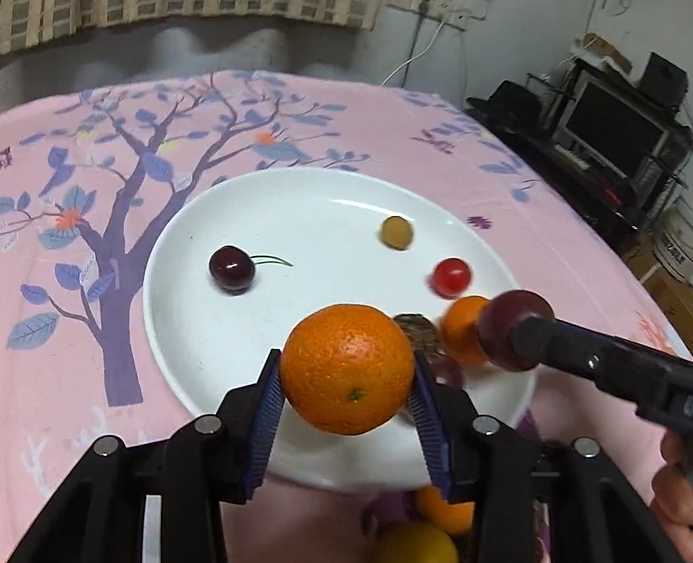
1. From the camera's point of view, is point [479, 160] or point [524, 456] farther away?
point [479, 160]
2. distance from camera to point [76, 277] in cm?
19.4
3. Now determine: point [111, 208] or point [270, 91], which is farther from the camera?
point [270, 91]
4. How far do you reckon point [270, 91] is from point [479, 160] in cm?
32.8
5. what is distance of point [97, 210] to the camera
Answer in cm.
23.7
6. dist point [414, 152] to point [524, 456] in cm?
43.9
7. What is the distance between the camera and point [414, 152] in cm?
44.3
